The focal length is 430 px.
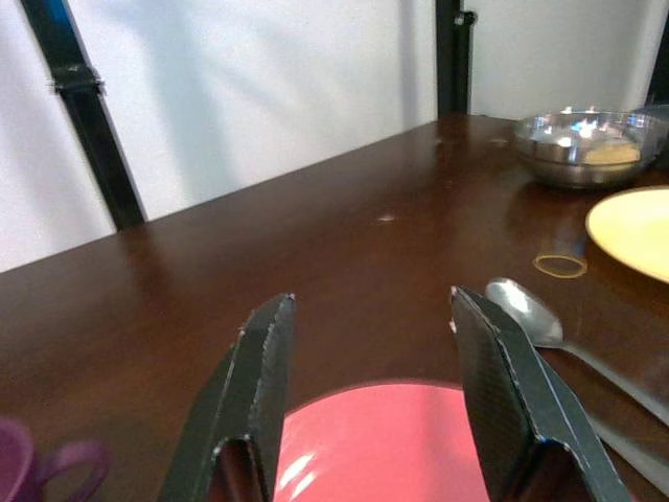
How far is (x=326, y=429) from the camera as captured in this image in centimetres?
23.3

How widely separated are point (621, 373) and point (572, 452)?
0.788 feet

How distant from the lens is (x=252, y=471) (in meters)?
0.066

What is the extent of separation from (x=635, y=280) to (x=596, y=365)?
0.106 m

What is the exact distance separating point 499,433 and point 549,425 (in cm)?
1.0

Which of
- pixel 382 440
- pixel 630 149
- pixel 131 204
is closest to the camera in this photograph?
pixel 382 440

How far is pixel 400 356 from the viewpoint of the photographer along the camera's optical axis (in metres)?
0.288

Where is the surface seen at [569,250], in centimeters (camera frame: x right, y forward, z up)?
(20.6, 37.4, -0.1)

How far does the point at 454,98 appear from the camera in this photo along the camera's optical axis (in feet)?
3.330

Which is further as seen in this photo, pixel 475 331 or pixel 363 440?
pixel 363 440

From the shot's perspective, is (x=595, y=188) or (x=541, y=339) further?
(x=595, y=188)

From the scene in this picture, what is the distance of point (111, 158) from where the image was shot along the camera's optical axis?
57.4cm

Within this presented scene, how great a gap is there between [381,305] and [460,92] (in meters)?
0.824

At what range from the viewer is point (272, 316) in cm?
9.0

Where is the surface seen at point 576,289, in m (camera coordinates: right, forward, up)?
(0.185, 0.327, -0.031)

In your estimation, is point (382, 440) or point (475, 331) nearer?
point (475, 331)

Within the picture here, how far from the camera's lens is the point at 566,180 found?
46.7cm

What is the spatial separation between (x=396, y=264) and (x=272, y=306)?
30.9 centimetres

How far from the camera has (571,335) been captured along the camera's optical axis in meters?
0.287

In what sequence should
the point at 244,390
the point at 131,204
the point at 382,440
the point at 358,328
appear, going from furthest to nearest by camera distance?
the point at 131,204 > the point at 358,328 > the point at 382,440 > the point at 244,390

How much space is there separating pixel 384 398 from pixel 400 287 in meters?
0.134

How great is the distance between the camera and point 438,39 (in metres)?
0.960

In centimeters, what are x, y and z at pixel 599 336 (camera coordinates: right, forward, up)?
(17.5, 28.2, -5.8)
